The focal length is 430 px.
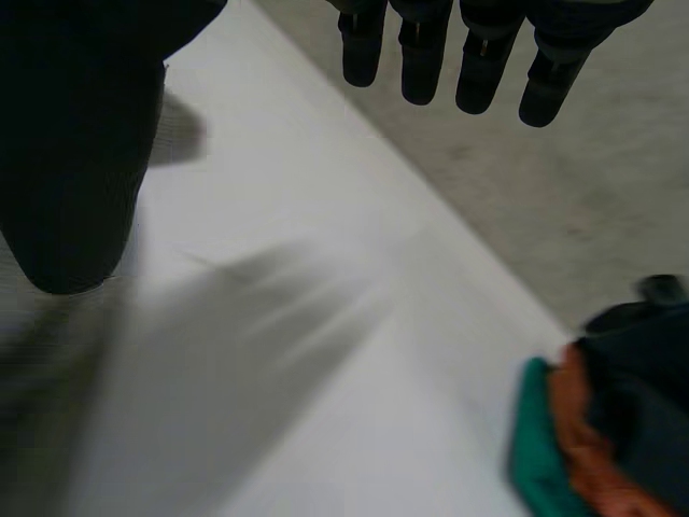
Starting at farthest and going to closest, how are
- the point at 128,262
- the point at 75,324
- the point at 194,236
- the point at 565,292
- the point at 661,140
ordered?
the point at 565,292
the point at 661,140
the point at 194,236
the point at 128,262
the point at 75,324

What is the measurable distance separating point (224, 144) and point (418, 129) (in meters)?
0.419

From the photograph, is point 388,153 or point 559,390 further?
point 388,153

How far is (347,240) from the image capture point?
367 millimetres

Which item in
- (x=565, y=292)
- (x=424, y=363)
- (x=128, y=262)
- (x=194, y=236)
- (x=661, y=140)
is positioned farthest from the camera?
(x=565, y=292)

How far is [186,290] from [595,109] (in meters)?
0.587

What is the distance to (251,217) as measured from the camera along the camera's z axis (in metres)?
0.298

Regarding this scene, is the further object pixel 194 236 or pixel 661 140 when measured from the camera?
pixel 661 140

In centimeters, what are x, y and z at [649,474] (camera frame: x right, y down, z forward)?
(16.2, 11.5, 22.1)

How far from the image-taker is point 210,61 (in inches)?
17.00

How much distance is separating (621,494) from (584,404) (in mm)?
60

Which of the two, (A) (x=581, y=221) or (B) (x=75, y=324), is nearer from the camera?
(B) (x=75, y=324)

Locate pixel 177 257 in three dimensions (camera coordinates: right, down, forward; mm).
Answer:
(-89, 2, 229)

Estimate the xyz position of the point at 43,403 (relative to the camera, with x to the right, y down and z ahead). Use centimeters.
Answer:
(-10.3, 5.1, 14.5)

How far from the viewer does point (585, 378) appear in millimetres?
318

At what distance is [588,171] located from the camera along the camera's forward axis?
1.923 ft

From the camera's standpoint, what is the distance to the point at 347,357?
0.870 ft

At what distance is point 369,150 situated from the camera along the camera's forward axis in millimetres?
597

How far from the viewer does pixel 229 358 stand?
20.8 centimetres

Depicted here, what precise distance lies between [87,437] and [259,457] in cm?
6.9

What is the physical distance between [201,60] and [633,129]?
0.540 metres

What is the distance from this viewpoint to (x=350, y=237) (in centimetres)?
37.3

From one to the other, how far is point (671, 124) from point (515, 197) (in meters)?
0.204
